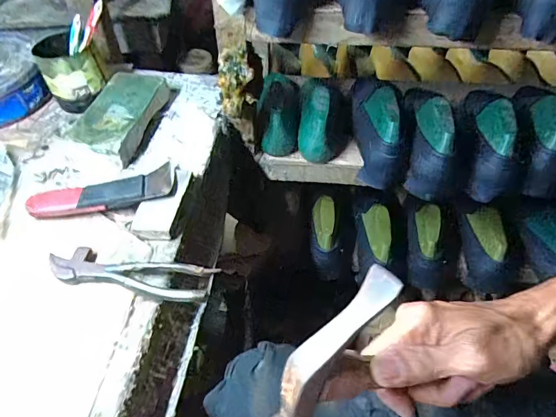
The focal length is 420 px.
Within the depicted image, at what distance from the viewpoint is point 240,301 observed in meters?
1.043

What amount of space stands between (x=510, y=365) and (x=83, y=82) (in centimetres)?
64.5

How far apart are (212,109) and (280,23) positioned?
0.653ft

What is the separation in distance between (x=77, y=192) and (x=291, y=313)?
0.620 meters

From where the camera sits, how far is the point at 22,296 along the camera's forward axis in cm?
45.0

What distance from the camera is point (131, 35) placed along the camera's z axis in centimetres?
92.7

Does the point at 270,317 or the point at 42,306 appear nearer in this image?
the point at 42,306

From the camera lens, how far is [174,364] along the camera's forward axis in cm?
45.2

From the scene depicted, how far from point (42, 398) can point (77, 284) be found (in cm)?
11.8

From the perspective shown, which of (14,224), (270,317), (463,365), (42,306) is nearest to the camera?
(463,365)

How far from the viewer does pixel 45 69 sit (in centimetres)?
61.9

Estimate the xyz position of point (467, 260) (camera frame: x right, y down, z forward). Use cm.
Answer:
(39.7, 11.0, 88.3)

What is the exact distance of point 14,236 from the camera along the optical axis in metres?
0.512

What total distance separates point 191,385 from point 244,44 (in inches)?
28.32

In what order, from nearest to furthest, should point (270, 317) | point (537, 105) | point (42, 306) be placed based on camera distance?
point (42, 306) < point (537, 105) < point (270, 317)

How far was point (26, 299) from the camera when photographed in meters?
0.447

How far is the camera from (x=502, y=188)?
0.654 meters

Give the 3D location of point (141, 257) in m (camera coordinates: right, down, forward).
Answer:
(-0.156, 0.056, 0.483)

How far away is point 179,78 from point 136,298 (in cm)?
43.1

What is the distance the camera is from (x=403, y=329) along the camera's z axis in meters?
0.307

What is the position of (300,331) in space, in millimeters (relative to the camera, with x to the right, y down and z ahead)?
(54, 302, 1034)

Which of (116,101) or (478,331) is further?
(116,101)

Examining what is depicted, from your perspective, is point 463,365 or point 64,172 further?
point 64,172
